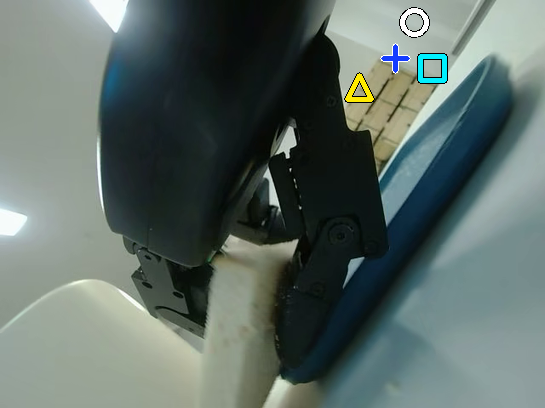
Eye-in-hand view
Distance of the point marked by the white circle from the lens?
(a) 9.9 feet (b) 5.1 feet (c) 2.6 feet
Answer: (a)
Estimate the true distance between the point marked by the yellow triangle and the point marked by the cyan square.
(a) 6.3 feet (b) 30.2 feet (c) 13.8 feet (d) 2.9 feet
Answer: (d)
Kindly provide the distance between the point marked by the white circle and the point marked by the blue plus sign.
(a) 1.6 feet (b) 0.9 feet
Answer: (a)
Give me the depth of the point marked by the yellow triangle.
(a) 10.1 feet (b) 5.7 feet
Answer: (a)
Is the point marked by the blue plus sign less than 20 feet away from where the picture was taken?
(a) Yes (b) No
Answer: (a)
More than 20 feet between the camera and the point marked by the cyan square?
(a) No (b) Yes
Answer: (a)
